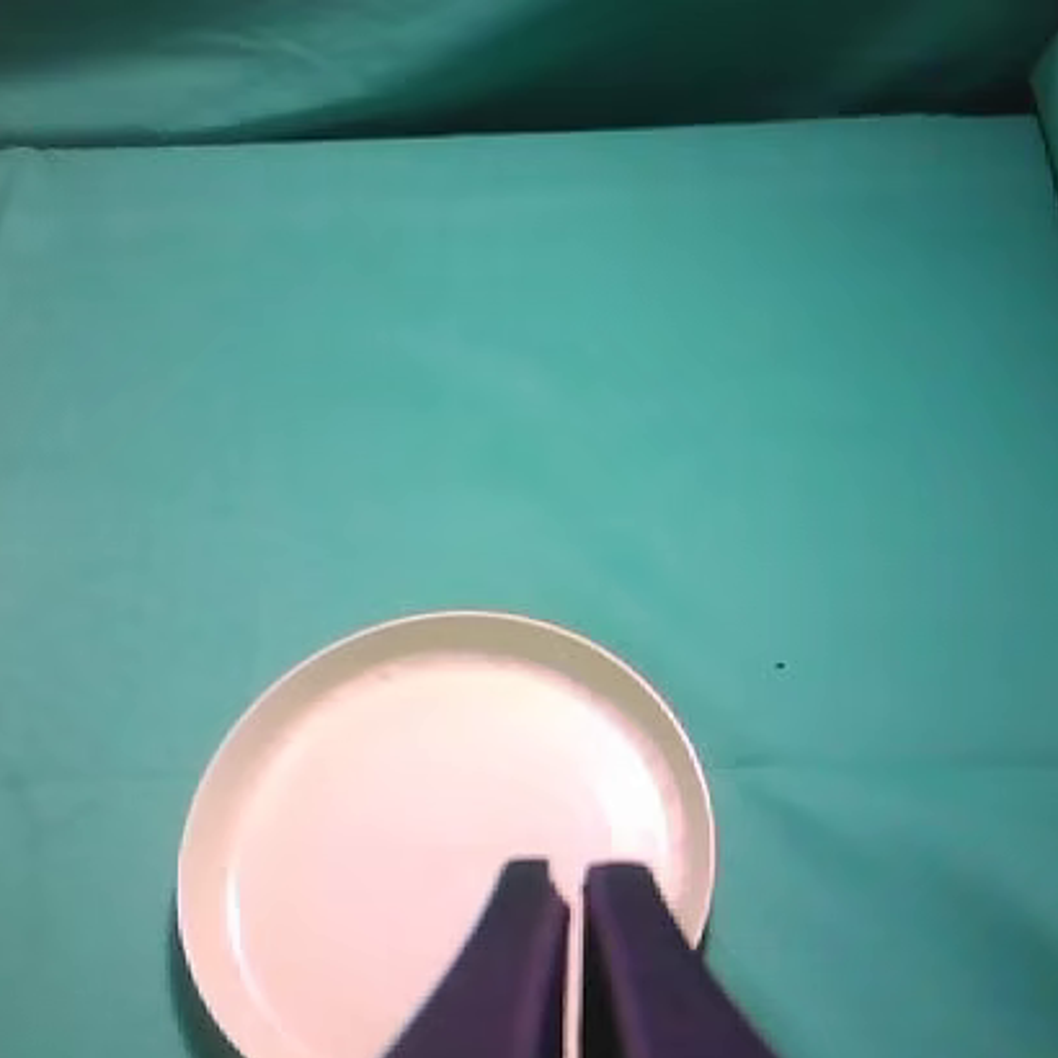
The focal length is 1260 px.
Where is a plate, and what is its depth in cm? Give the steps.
Position in the image: (447, 747)
Endpoints: (178, 878), (713, 831)
Size in pixels = √((713 − 178)² + (878 − 831)²) = 537 px
Actual size ≈ 18.5 cm
Depth = focal length × actual size / size in pixels = 1260 × 18.5 / 537 = 43.4 cm
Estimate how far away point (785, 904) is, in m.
0.44
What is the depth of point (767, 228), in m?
0.60
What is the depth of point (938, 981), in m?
0.42
